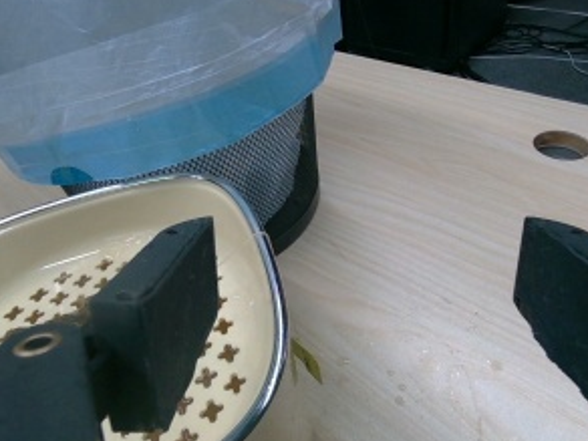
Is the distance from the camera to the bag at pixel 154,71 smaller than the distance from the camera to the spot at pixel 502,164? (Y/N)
Y

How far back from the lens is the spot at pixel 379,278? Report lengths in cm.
30.8

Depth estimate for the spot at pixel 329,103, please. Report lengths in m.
0.514

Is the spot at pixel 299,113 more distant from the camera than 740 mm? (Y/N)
N

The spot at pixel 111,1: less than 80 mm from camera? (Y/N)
N

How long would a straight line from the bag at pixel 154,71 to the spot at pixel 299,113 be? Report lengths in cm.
16.6

